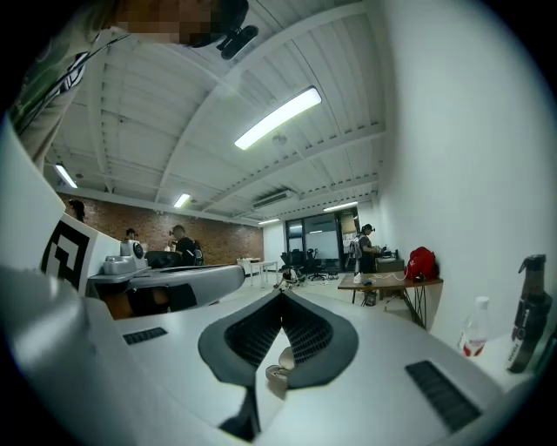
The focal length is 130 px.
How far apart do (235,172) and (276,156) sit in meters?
1.03

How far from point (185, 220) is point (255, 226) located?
263.8 cm

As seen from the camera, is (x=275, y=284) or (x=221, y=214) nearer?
(x=275, y=284)

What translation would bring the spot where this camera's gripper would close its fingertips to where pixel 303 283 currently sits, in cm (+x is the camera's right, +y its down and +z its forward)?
(67.2, 172.9, 390.3)

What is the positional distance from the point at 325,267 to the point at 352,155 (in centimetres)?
373.5

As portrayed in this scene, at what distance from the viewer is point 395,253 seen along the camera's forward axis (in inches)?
89.56

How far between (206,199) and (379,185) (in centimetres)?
515.1

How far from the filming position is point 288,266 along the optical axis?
407.8 cm

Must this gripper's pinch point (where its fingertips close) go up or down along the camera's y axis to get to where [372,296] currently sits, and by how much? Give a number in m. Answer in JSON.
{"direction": "down", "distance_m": 1.252}

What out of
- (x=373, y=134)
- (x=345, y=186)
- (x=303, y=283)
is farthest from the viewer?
(x=303, y=283)

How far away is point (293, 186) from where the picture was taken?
3680 millimetres

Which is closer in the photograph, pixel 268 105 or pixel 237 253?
pixel 268 105

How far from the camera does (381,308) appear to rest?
1.71m

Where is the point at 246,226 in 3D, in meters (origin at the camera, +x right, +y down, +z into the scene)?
(-1.462, -0.075, 5.271)

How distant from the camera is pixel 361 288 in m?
1.08

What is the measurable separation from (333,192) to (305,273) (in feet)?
9.86

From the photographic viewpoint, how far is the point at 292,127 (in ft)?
5.79

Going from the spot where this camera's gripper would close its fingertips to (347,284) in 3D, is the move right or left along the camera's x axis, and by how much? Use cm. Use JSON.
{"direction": "right", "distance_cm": 68.2}

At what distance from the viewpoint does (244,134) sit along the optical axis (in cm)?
140.1

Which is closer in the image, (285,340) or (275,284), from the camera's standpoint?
(285,340)

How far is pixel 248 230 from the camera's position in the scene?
5.27 meters

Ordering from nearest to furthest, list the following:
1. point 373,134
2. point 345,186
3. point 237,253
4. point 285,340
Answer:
point 285,340
point 373,134
point 345,186
point 237,253

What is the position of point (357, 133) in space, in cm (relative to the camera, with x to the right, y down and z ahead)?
(123.6, -155.9, 173.1)

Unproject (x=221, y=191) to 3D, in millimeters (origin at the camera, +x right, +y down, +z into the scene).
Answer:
(-1769, -1065, 3543)

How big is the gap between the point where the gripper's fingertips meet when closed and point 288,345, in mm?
523

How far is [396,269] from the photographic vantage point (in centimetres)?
197.4

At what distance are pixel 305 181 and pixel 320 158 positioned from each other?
0.93m
